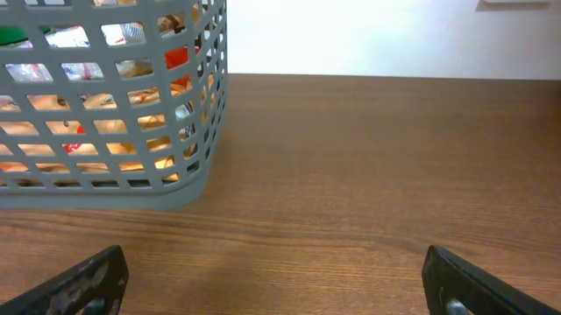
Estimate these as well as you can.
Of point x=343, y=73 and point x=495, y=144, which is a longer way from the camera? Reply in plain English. Point x=343, y=73.
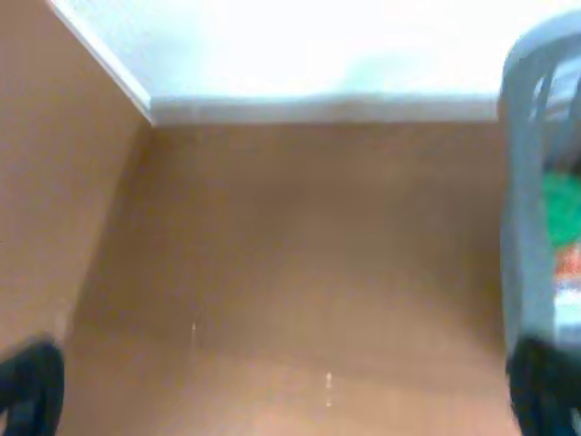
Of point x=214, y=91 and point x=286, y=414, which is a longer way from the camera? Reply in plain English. Point x=214, y=91.
